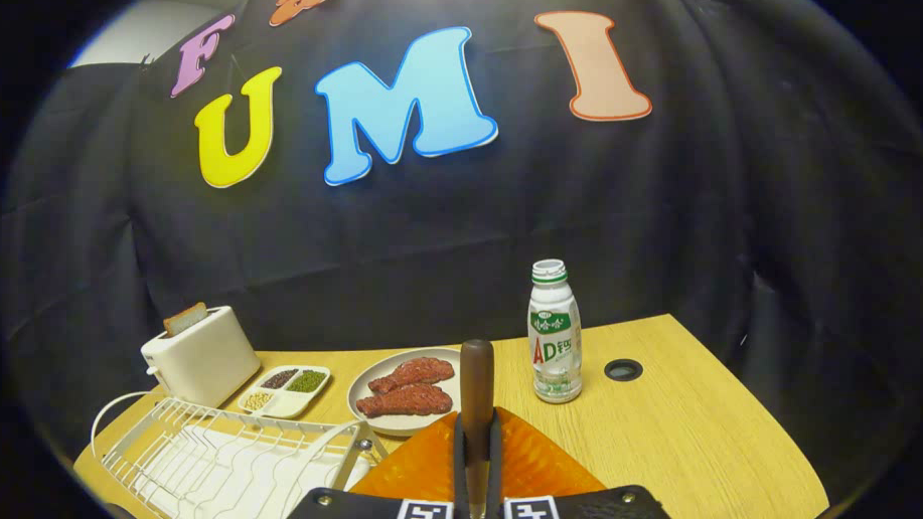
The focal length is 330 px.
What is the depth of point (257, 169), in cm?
55.6
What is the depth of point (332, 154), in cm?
54.2
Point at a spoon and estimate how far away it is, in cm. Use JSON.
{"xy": [476, 388], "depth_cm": 11.7}
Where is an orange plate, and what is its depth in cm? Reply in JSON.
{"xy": [529, 461], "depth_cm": 9.6}
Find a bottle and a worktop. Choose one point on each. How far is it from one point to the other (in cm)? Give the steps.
Bottle: pixel (556, 335), depth ≈ 34.7 cm
Worktop: pixel (710, 451), depth ≈ 22.8 cm
Gap across the image ≈ 19.9 cm
Depth gap = 34.7 - 22.8 = 11.9 cm
Distance = sqrt(gap across the image^2 + depth gap^2) = sqrt(19.9^2 + 11.9^2) = 23.2 cm
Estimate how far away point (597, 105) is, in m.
0.463
